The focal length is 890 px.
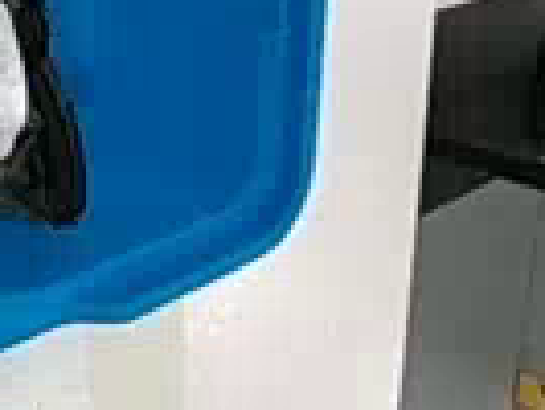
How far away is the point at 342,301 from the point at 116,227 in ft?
0.723

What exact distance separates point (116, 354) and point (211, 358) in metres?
0.055

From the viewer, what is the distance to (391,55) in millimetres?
420

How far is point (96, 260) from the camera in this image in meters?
0.231

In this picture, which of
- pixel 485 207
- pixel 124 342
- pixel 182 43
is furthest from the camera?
pixel 485 207

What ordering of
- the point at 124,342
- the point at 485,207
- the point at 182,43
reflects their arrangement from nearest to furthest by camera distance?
the point at 182,43 → the point at 124,342 → the point at 485,207

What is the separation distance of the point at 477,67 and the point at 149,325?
5.949 ft

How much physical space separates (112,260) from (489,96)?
199.7cm

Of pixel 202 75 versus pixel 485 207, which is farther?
pixel 485 207

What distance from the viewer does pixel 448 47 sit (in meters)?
1.955

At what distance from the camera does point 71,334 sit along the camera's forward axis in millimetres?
322

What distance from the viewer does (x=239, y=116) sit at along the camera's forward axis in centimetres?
26.1

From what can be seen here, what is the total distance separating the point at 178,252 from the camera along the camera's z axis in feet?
0.814

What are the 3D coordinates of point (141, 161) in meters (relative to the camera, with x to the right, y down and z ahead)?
(-0.040, -0.013, 0.272)

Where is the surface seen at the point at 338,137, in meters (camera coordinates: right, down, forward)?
(0.027, -0.030, 0.407)

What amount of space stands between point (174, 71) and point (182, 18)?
0.017m

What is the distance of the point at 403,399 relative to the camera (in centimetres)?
227.4

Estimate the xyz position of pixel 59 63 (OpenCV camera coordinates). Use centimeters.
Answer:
(-6.8, -4.5, 27.8)

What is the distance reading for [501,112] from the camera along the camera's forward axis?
2212 millimetres

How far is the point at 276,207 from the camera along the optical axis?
26.5 cm

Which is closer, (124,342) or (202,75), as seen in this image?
(202,75)

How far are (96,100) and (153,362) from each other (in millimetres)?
125
